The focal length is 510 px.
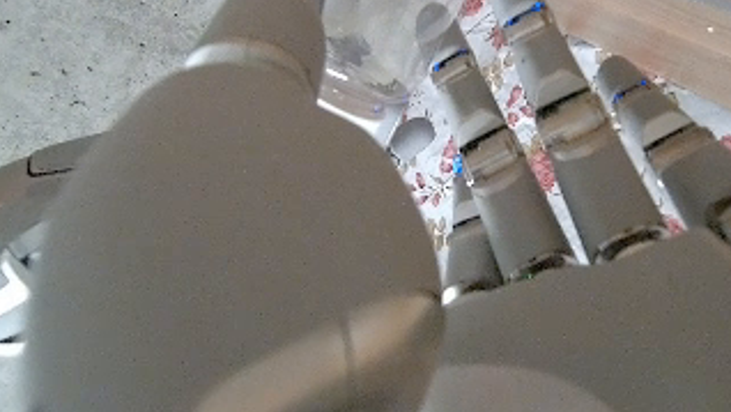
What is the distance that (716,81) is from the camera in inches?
15.35

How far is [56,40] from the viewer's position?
679 mm

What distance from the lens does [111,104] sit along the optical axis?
29.44 inches

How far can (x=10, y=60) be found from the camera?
2.205 feet

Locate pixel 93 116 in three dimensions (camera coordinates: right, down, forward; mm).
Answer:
(-362, -117, 746)

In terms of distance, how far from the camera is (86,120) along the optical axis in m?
0.746

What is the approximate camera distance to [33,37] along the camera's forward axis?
66.9 centimetres

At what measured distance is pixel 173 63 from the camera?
0.748 metres

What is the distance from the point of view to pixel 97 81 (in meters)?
0.723

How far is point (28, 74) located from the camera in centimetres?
68.9

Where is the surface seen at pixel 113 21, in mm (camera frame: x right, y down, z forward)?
(-318, -221, 692)
